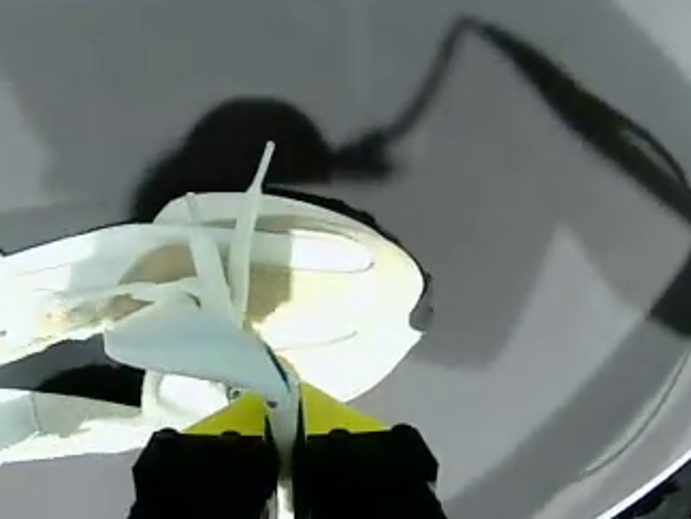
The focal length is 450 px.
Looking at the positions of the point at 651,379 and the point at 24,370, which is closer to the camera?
the point at 24,370

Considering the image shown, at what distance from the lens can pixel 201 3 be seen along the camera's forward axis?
178 millimetres

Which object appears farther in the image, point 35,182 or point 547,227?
point 547,227

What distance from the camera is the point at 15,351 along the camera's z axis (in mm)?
157

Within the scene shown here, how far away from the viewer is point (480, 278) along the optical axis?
0.252m

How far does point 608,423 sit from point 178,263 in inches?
14.62

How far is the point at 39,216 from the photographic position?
7.26 inches

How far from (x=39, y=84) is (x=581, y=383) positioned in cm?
39.5

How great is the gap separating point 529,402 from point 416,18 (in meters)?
0.256

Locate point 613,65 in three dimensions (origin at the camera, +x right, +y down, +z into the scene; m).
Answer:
(0.183, -0.121, 0.242)

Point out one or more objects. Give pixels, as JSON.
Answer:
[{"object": "tongue", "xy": [212, 351]}]

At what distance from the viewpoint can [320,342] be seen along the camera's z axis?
0.588 ft

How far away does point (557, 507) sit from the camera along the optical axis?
35.1cm

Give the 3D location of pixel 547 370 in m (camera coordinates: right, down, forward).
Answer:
(0.142, 0.078, 0.288)

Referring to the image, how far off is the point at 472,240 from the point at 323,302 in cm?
10.9

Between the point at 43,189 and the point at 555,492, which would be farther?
the point at 555,492

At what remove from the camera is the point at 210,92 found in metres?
0.191

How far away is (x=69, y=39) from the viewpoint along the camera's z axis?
0.544 feet
